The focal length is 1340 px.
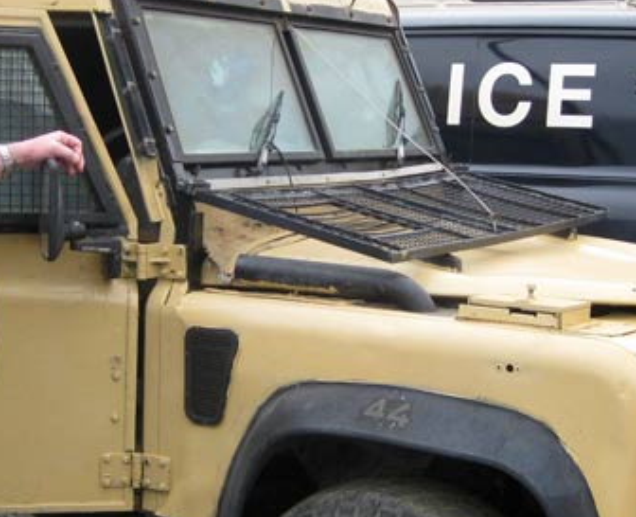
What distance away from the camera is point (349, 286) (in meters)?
3.53

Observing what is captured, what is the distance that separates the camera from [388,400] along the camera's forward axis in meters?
3.30

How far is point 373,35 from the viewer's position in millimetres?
4927

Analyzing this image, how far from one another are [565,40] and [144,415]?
388 centimetres

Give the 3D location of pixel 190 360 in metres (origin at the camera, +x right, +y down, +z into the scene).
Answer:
(-0.35, 0.28, 3.63)

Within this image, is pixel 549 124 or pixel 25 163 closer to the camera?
pixel 25 163

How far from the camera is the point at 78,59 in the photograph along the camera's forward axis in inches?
151

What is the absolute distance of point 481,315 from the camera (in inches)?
130

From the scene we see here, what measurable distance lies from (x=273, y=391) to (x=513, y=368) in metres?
0.67

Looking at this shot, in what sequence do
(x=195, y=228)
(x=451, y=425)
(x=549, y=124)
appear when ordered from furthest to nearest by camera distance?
(x=549, y=124) > (x=195, y=228) > (x=451, y=425)

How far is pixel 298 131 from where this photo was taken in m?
4.27

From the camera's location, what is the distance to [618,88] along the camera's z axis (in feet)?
22.1

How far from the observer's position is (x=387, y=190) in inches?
171

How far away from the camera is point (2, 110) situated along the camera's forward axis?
3.84m

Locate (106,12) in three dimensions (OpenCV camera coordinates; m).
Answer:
(-0.59, -0.69, 3.80)

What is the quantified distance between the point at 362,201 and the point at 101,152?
2.68 feet

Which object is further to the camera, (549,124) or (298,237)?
(549,124)

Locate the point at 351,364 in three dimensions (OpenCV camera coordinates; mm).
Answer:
(83, 267, 3376)

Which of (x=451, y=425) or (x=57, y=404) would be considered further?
(x=57, y=404)

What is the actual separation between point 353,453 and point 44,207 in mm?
1064

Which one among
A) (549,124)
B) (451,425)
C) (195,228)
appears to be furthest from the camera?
(549,124)

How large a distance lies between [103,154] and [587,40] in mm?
3716

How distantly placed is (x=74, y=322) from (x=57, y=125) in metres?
0.55
